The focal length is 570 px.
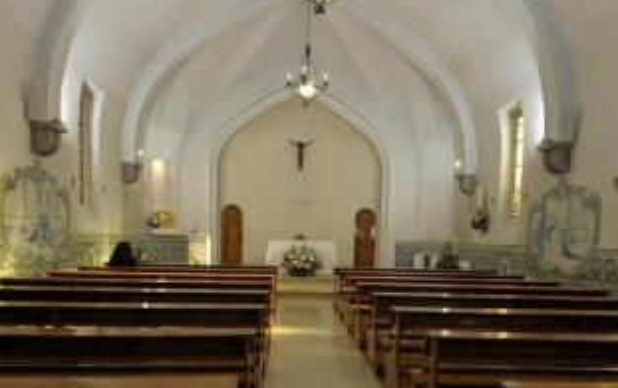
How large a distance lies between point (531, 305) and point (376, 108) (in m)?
10.9

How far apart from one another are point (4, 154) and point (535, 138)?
7.84m

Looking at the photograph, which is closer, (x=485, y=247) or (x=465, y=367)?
(x=465, y=367)

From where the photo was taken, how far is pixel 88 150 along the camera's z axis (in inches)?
414

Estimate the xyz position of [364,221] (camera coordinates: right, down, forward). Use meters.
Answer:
(1.63, 0.87, 16.81)

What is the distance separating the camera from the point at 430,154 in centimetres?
1511

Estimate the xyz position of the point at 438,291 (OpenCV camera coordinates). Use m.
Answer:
(1.32, 1.01, 5.78)

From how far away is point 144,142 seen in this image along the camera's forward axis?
13.4m

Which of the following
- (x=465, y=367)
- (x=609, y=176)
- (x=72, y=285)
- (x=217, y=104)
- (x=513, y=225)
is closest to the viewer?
(x=465, y=367)

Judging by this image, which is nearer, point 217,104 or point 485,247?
point 485,247

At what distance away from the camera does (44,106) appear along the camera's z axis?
25.8 feet

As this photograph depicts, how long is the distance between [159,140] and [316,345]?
9.46 meters

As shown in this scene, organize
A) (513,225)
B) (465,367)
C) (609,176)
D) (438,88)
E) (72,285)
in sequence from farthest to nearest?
(438,88) → (513,225) → (609,176) → (72,285) → (465,367)

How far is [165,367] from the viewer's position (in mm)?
2950

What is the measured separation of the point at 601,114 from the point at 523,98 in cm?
249

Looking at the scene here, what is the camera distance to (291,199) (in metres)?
16.7

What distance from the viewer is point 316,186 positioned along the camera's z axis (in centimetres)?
1678

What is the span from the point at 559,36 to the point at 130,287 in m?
6.83

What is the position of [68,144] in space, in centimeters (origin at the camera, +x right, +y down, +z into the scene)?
(-379, -74, 924)

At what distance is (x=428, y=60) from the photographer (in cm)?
1223

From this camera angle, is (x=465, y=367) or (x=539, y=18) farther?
(x=539, y=18)

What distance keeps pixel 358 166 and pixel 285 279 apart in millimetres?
5434

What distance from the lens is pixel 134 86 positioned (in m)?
11.9
